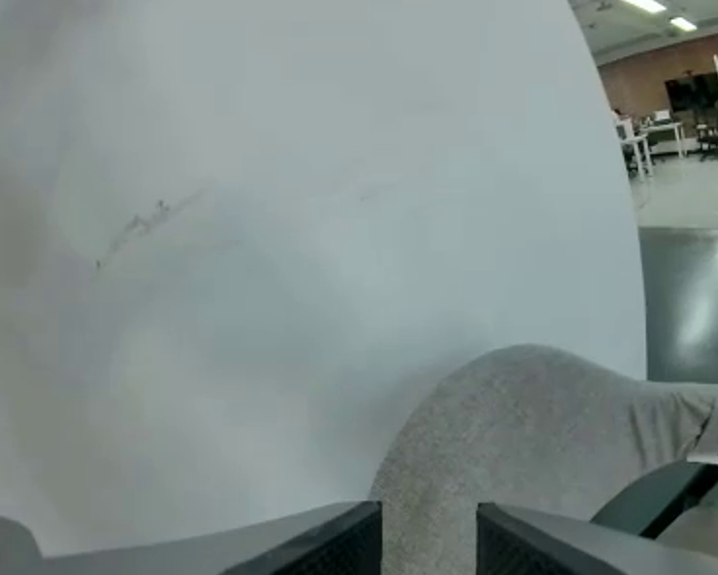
Based on this photo, what's the distance between the spot at pixel (215, 402) and the spot at pixel (668, 351) (mm)? Tell me briefly. -> 1481 millimetres or so.
Depth of the spot at pixel (256, 412) from the viewer (mm)? Tell me briefly. -> 305 millimetres.
does the spot at pixel (459, 303) exceed 170 millimetres in distance from the camera -> Yes
In three-dimensional space, how far apart are the spot at pixel (459, 303) and the spot at pixel (221, 418) (mm)? Answer in a sentence. -> My estimate is 317 millimetres.
Of the spot at pixel (668, 351) and the spot at pixel (190, 147), which one is farther from the camera? Answer in a sentence. -> The more distant is the spot at pixel (668, 351).
From this vantage point, how far off is the spot at pixel (373, 162) (mm)? Answer in a sentence. -> That's 334 millimetres.
Quick one: depth of the spot at pixel (221, 418) (mm)? Answer in a sentence. -> That's 294 millimetres.
